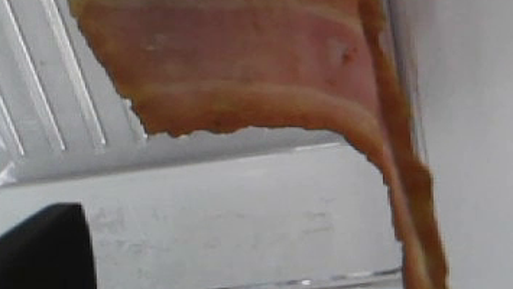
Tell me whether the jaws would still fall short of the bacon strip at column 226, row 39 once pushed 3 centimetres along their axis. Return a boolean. true
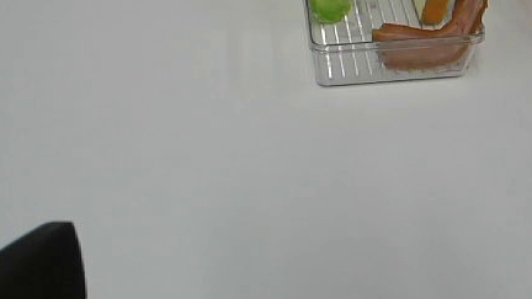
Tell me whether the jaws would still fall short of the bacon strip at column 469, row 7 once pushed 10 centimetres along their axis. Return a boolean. true
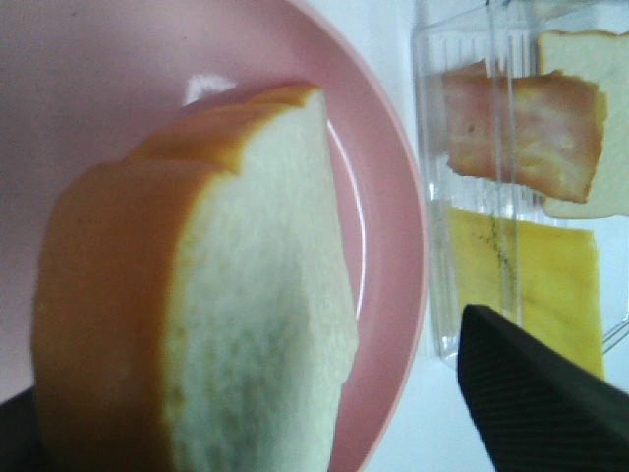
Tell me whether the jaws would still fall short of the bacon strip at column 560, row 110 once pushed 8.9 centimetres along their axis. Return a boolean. false
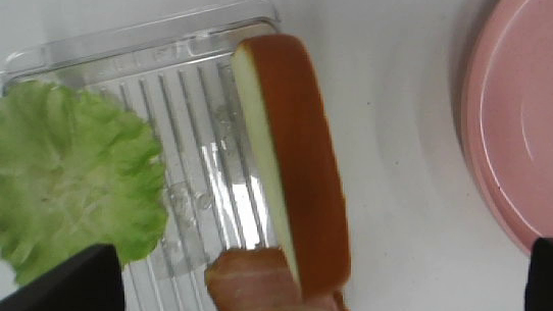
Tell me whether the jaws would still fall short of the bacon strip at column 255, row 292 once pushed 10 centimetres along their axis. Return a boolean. true
